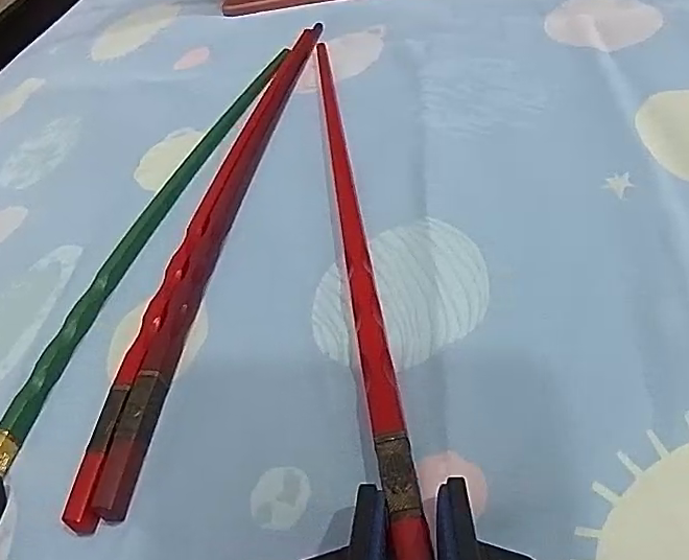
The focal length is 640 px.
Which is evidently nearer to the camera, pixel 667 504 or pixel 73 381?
pixel 667 504

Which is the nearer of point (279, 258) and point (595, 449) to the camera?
point (595, 449)

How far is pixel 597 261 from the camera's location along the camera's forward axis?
152 millimetres

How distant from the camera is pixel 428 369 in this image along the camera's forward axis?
14.4 centimetres

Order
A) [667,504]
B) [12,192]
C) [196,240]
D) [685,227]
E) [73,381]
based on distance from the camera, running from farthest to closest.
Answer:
[12,192] > [196,240] > [73,381] > [685,227] > [667,504]

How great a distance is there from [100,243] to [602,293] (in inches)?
6.49

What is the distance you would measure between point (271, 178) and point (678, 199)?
0.127 meters

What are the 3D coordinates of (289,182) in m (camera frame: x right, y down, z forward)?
(-0.018, -0.032, 0.209)

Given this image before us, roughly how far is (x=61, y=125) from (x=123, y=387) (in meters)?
0.197

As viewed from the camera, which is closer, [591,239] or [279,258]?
[591,239]

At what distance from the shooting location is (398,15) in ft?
0.925

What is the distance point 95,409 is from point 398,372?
0.084m

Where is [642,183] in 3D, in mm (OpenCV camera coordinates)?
(83, -29, 167)

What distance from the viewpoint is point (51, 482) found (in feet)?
0.499

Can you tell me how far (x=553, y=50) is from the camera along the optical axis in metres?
0.226

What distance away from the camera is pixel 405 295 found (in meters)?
0.162

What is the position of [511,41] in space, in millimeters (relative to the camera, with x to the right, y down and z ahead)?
(64, -96, 239)

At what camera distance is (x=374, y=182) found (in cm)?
19.7

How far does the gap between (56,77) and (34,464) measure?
0.278 metres

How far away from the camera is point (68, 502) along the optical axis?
142 mm

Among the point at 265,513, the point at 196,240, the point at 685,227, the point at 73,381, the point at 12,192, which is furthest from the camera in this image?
the point at 12,192

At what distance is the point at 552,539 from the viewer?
0.360 ft

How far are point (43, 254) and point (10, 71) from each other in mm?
262
